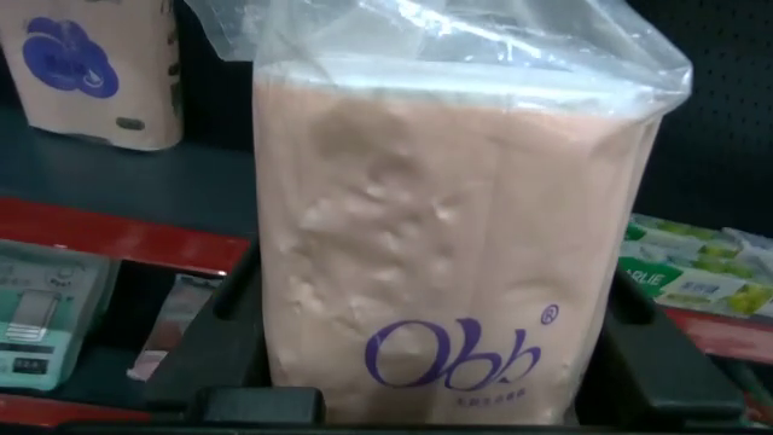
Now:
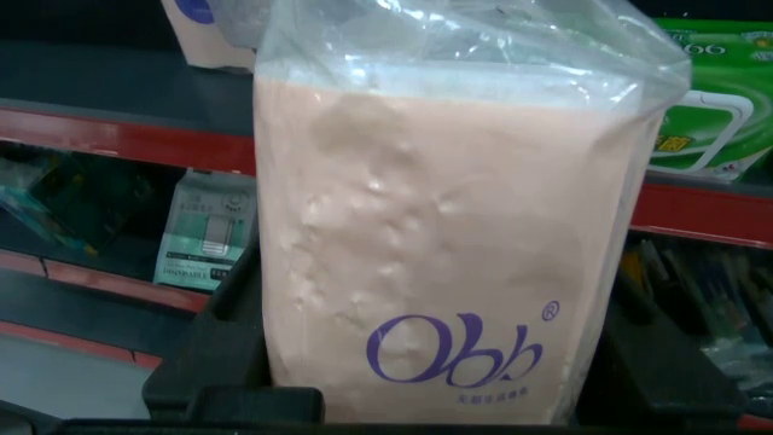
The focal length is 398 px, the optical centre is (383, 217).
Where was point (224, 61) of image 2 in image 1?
[79, 127]
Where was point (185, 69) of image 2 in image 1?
[26, 131]
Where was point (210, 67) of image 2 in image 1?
[60, 132]
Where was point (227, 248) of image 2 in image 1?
[45, 331]
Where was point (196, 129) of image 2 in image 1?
[32, 200]
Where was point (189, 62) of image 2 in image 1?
[31, 123]
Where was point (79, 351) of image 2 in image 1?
out of view
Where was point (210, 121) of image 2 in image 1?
[53, 192]
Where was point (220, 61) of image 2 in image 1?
[74, 127]
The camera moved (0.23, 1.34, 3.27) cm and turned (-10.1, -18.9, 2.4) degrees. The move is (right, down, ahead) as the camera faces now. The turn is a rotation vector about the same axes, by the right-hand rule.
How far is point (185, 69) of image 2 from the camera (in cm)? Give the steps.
Same point in image 1: (26, 131)
Lens distortion: small
Corrected for the turn = (26, 131) rotated by (10.1, 18.9, -2.4) degrees = (200, 89)
Parallax in y = 89 - 69 = 20 px
Pixels from centre = 89 - 217 = -128 px
Depth = (focal length · move down - pixels from centre · move ahead) / parallax = (398 · 1.34 - (-128) · 3.27) / 20 = (533.32 - (-418.56)) / 20 = 951.88 / 20 = 47.6 cm
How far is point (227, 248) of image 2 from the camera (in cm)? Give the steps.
Same point in image 1: (45, 331)
Lens distortion: small
Corrected for the turn = (45, 331) rotated by (10.1, 18.9, -2.4) degrees = (236, 253)
Parallax in x = 236 - 227 = 9 px, too small to triangulate
Depth by eye ≈ 74.3 cm
